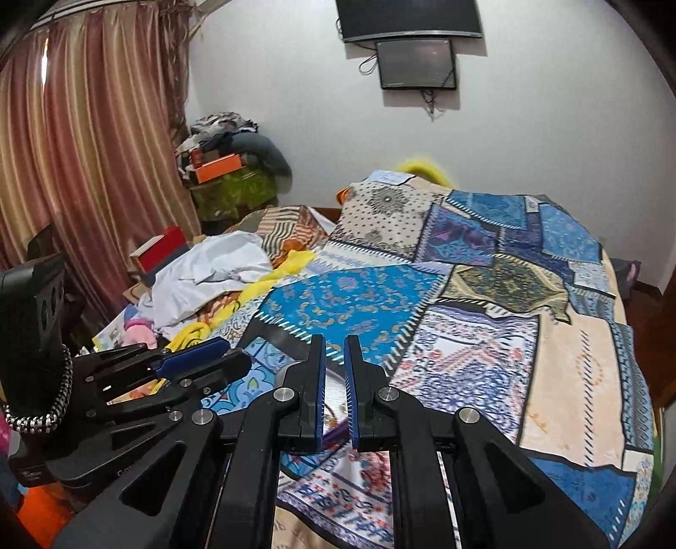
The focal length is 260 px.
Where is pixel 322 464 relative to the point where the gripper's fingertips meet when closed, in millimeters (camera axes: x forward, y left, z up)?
(57, 7, -124)

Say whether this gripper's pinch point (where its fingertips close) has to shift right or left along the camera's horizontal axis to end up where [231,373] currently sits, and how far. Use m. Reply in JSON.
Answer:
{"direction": "left", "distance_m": 0.063}

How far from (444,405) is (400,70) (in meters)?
1.38

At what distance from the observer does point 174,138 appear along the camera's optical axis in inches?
60.72

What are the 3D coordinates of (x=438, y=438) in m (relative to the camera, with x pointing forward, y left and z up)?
(0.062, -0.032, -0.047)

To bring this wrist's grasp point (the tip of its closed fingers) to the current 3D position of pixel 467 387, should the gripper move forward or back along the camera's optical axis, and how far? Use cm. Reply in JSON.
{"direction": "forward", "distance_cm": 8.1}

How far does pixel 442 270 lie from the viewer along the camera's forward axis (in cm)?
45.5

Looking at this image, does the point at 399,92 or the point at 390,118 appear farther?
the point at 390,118

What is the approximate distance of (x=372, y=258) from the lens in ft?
1.92

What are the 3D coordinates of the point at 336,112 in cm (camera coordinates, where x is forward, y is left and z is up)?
(129.8, -4.0, 97.7)

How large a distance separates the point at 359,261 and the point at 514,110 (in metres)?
1.20

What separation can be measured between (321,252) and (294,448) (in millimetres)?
592

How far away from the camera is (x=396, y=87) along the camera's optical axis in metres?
1.01

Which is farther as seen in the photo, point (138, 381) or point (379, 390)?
point (138, 381)

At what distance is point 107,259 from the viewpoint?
1.18 meters

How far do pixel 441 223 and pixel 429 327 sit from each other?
1.227 feet

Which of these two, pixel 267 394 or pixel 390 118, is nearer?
pixel 267 394

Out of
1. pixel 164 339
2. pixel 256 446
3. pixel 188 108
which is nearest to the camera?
pixel 256 446

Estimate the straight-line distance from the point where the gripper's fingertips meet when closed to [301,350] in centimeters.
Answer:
20.4

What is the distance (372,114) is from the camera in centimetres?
122.5

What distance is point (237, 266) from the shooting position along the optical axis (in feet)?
2.74

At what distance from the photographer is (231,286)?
714 millimetres

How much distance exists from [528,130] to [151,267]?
194.2 cm

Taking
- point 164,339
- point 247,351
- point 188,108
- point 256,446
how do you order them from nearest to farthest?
point 256,446, point 247,351, point 164,339, point 188,108

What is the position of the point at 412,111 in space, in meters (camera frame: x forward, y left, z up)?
(1.118, -0.439, 0.888)

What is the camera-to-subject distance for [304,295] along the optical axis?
0.38 meters

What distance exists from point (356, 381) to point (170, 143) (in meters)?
2.04
